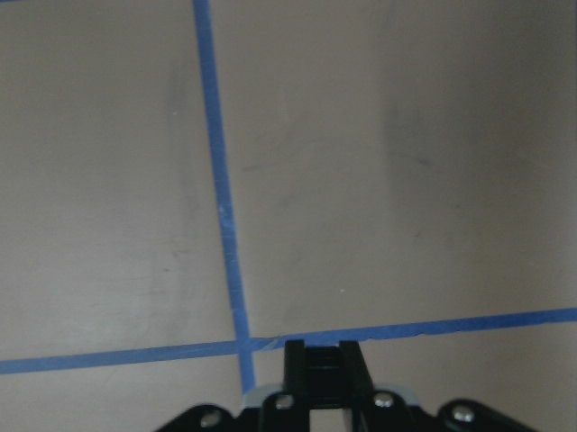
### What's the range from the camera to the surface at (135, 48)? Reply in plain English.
Estimated at 10.1 inches.

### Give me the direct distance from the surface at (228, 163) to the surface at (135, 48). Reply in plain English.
approx 3.5 inches

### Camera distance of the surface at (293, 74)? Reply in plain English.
About 10.3 inches.

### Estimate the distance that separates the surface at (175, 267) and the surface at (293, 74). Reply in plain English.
roughly 5.8 inches

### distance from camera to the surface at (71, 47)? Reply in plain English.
Its depth is about 10.1 inches.

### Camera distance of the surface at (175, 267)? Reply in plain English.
The depth is 10.9 inches.

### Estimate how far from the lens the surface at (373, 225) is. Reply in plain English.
Around 10.9 inches.

